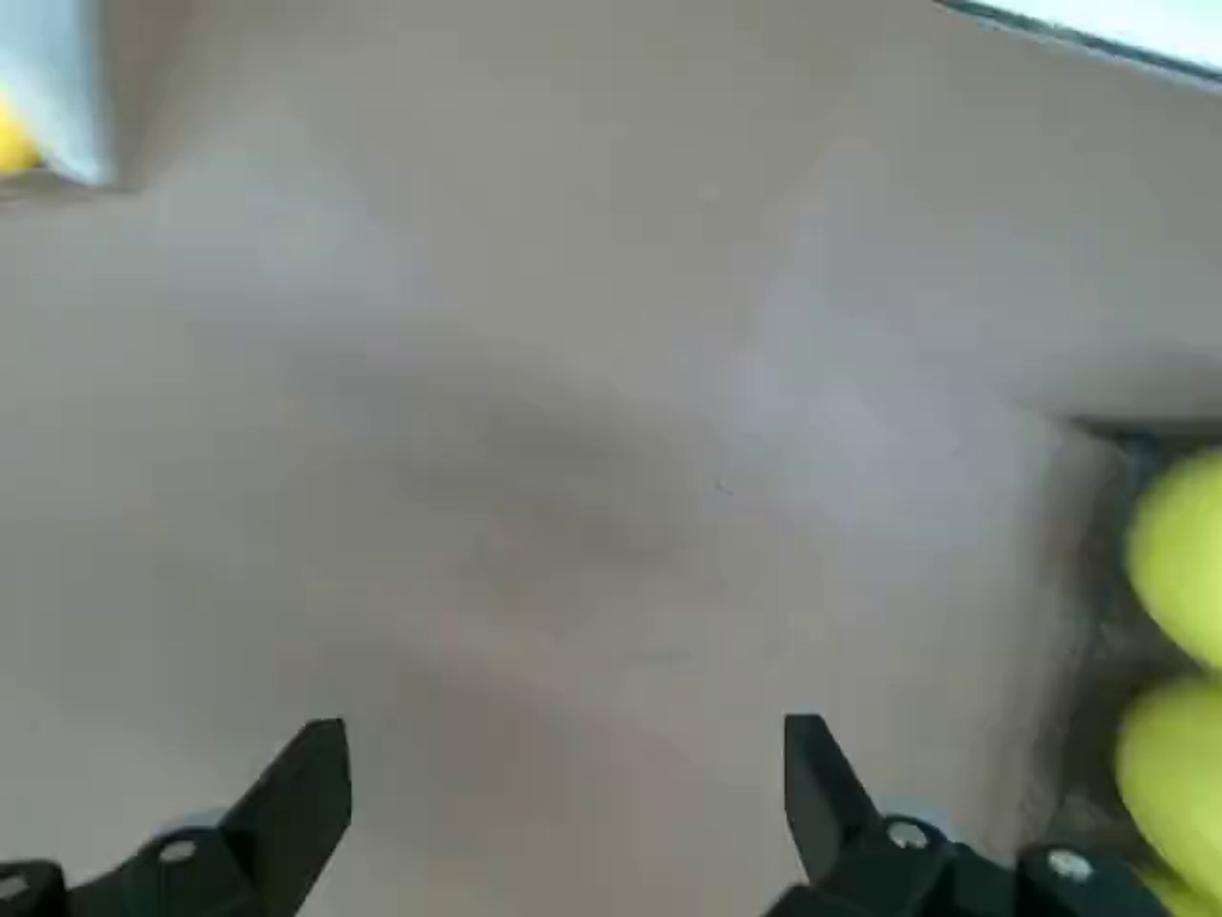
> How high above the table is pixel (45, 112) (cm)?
Roughly 4.5 centimetres
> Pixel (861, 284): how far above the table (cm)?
Roughly 0.0 centimetres
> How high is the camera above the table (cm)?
Roughly 44.9 centimetres
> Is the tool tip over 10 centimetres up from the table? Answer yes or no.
Yes
